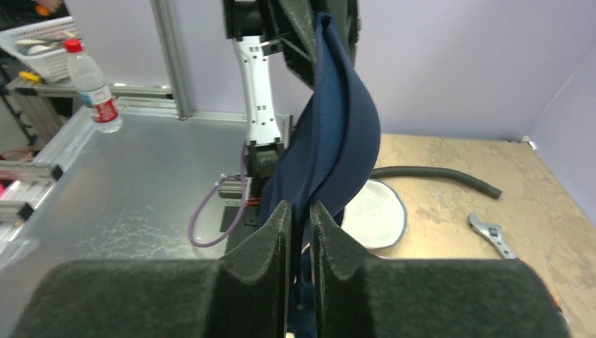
Given the point at column 193, row 182 and the point at column 230, row 139, return the one farther from the camera. the point at column 230, row 139
Given the point at column 357, row 162 and the point at column 564, row 21, return the one farther from the camera. the point at column 564, row 21
Given the point at column 502, row 98 and the point at column 545, row 15, return the one farther from the camera. the point at column 502, row 98
Depth of the point at column 562, row 212 from the viewer? 71.3 cm
Taking depth into account, what's the distance between the point at column 562, row 212 and the point at column 545, row 15? 45.9 cm
